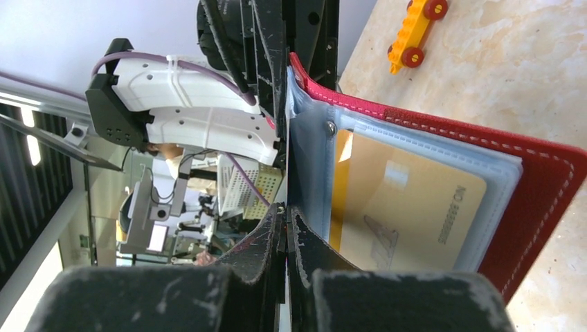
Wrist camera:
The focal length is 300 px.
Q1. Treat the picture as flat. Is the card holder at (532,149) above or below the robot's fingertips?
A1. In the picture, the card holder at (532,149) is above the robot's fingertips.

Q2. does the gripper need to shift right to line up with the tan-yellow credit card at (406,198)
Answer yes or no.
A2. Yes.

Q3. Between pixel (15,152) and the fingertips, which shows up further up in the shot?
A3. In the shot, pixel (15,152) appears further up.

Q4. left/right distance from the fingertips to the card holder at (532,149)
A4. Measured sideways from the fingers, the position of the card holder at (532,149) is 7.7 cm to the right.

